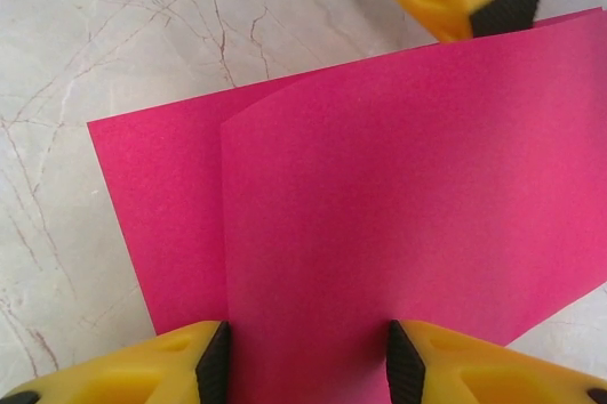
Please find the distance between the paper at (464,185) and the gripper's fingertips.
2.4 in

